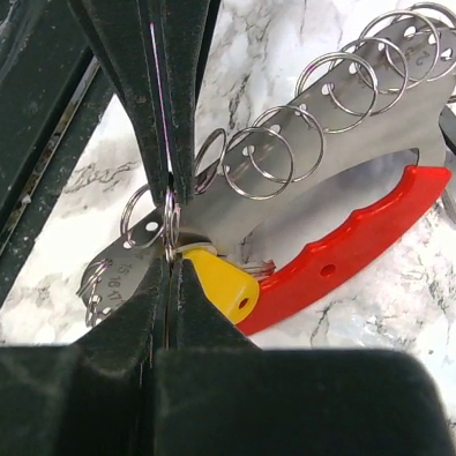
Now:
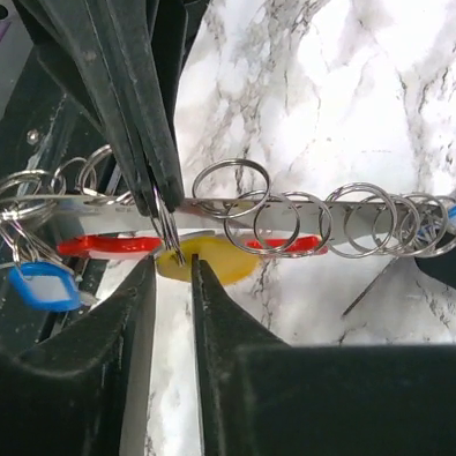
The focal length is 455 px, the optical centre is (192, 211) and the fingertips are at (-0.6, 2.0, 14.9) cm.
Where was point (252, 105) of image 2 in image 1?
[260, 25]
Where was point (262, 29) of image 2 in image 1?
out of view
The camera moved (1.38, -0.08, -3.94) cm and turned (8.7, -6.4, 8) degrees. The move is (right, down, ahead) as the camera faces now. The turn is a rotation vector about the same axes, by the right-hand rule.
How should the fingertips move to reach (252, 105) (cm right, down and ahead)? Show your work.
Match in image 1: (260, 25)
Lens distortion: small
Without the rotation = (260, 25) rotated by (-8.7, 6.4, -8) degrees = (287, 88)
Disparity in x = 287 - 252 = 35 px
Pixels from centre = 287 - 192 = 95 px
Depth = (focal length * move right - pixels from centre * move ahead) / disparity = (455 * 1.38 - 95 * (-3.94)) / 35 = (627.9 - (-374.3)) / 35 = 1002.2 / 35 = 28.6 cm
Right of the camera = (x - centre x) * depth / focal length = (252 - 192) * 28.6 / 455 = 3.8 cm
Down from the camera = (y - centre y) * depth / focal length = (105 - 211) * 28.6 / 455 = -6.7 cm
From the fingertips = (right, down, depth) - fingertips = (3.8, -6.7, 28.6) - (-0.6, 2.0, 14.9) = (4.4, -8.7, 13.7) cm
If I closed now, would that point be between the fingertips? no
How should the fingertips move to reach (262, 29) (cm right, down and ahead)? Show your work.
Match in image 1: out of view, so can't triangulate
Depth ≈ 30.1 cm
Right of the camera = (x - centre x) * depth / focal length = (262 - 192) * 30.1 / 455 = 4.6 cm
Down from the camera = (y - centre y) * depth / focal length = (29 - 211) * 30.1 / 455 = -12.0 cm
From the fingertips = (right, down, depth) - fingertips = (4.6, -12.0, 30.1) - (-0.6, 2.0, 14.9) = (5.2, -14.0, 15.2) cm
If I closed now, would that point be between the fingertips? no
